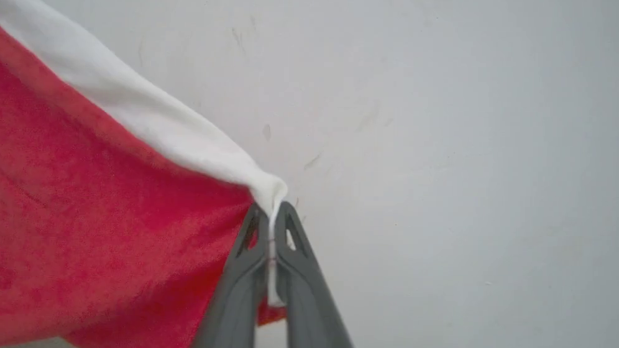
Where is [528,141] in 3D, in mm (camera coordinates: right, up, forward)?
(179, 27, 270)

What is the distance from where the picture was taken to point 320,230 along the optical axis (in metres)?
0.339

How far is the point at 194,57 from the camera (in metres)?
0.308

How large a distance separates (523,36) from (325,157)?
0.649ft

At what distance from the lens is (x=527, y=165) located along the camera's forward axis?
0.271 metres

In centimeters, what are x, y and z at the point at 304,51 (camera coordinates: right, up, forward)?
(-0.5, 11.4, 28.3)

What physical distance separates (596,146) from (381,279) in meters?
0.225

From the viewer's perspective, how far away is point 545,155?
0.272m

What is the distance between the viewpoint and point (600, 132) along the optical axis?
0.278m

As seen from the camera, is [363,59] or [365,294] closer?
[363,59]

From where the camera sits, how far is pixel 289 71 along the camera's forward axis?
29.0 cm

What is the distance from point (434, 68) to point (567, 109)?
0.392 ft

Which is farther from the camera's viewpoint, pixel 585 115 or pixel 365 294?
pixel 365 294

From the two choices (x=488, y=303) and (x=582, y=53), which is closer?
(x=582, y=53)

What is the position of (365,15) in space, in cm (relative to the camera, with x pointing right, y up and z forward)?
(5.0, 14.3, 28.0)

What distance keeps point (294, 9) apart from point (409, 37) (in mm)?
105

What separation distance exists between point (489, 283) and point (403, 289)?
7.9cm

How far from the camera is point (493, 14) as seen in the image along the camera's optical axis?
0.910 feet

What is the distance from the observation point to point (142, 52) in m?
0.321

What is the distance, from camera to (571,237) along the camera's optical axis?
0.923 feet

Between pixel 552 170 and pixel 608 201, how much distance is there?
0.186 ft
